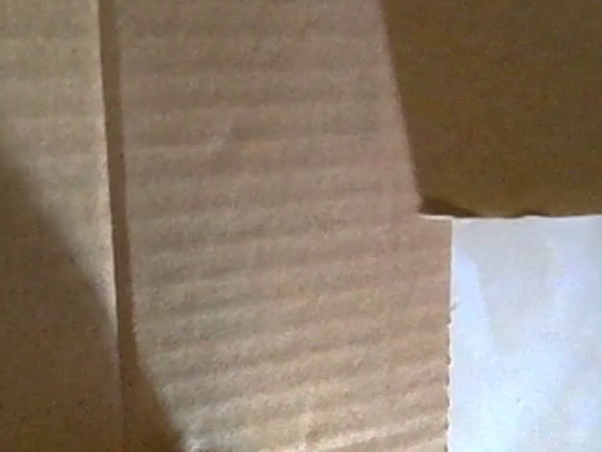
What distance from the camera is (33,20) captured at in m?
0.077

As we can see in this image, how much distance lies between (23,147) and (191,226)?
0.88 inches

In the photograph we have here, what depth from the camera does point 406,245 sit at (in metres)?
0.110

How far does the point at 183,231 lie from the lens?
0.295 ft

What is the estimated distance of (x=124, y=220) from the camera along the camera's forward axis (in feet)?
0.280

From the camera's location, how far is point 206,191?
0.091 meters

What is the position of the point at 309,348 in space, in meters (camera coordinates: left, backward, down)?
(-0.001, -0.103, 0.017)

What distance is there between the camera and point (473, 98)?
98mm

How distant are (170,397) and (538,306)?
6.6 cm

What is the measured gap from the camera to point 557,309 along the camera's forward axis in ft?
0.429

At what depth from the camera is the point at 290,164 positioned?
97 millimetres

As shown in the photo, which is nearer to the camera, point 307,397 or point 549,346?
point 307,397

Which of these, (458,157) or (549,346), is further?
(549,346)

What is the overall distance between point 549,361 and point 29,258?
9.0 cm

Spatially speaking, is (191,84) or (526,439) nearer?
(191,84)

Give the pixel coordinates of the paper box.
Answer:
(250, 235)

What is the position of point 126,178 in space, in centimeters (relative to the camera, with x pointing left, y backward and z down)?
(2.0, -8.5, -0.5)
